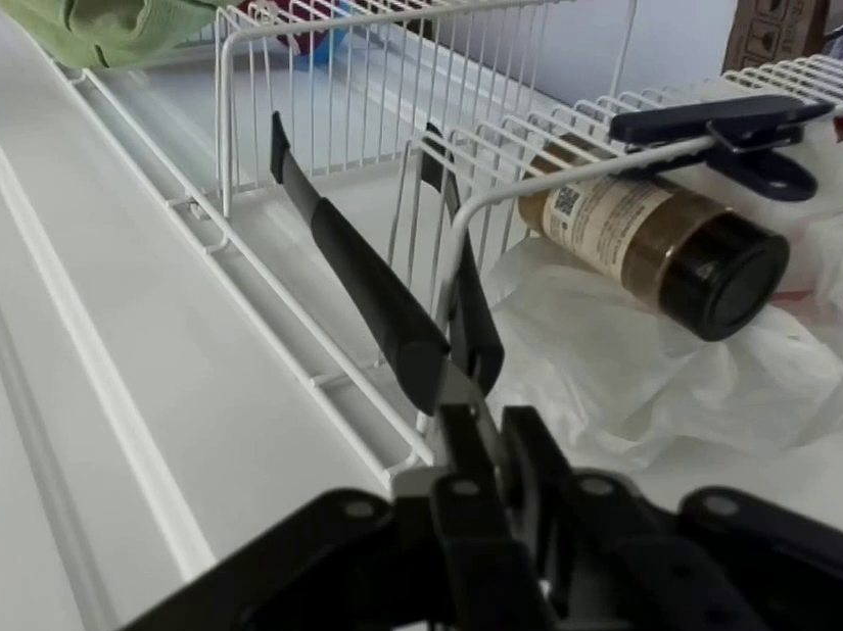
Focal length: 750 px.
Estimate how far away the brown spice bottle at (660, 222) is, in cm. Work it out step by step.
Physical size: about 4.0 cm
Edge pixels: (622, 284), (683, 188)
Size in the image = sqrt((683 - 622)^2 + (284 - 188)^2) = 114 px
Depth = focal length * physical size / size in the image = 750 * 4.0 / 114 = 26.3 cm
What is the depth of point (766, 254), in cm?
26.2
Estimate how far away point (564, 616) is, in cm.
13.0
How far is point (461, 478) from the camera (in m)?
0.13
